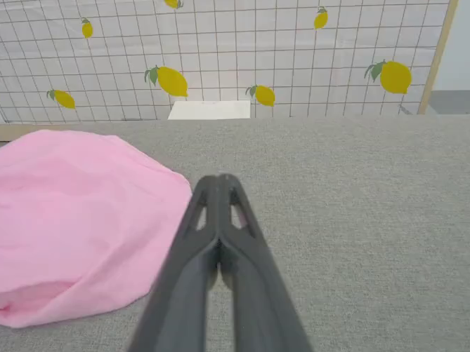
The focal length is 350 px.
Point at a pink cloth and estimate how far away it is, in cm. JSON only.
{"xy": [32, 241], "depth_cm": 25.2}
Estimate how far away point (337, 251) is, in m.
0.27
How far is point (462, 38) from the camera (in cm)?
94.5
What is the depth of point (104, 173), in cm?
29.7
